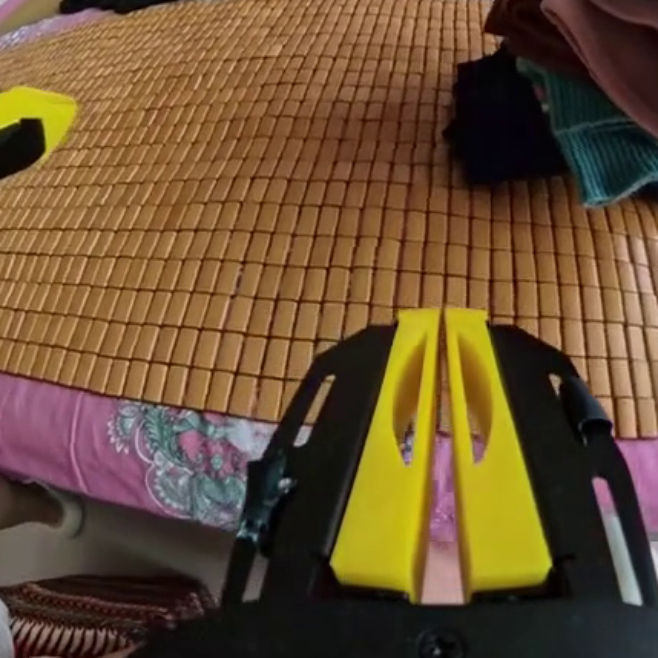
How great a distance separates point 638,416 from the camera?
0.352 meters

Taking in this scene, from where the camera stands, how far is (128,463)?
0.435 m

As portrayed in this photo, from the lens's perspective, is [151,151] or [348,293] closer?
[348,293]

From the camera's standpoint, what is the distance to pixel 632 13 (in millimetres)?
200

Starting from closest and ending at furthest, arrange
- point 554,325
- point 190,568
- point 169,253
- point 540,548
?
point 540,548 < point 554,325 < point 169,253 < point 190,568

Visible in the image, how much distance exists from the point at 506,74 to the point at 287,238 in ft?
1.111

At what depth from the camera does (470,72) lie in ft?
1.603

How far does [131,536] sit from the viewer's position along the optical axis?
92.8 cm

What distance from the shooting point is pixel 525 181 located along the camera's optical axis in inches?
19.20

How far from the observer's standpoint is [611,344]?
0.387 m

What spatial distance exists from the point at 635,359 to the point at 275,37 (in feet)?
2.626

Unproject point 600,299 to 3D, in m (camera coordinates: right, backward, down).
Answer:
(0.296, -0.409, -0.031)

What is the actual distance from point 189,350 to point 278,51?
55.7 cm

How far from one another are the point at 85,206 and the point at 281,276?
1.142ft

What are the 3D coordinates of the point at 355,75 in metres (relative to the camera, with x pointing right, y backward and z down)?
(0.024, -0.624, -0.402)

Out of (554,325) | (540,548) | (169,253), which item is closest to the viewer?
(540,548)

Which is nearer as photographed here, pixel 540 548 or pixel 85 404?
pixel 540 548

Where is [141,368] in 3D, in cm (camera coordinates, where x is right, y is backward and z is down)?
(-20.6, -46.2, 4.3)

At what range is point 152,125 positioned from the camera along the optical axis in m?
0.643

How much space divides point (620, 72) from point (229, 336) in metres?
0.444

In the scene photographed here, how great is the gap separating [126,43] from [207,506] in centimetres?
94.2

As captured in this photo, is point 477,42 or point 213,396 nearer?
point 213,396

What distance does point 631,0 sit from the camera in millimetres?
197
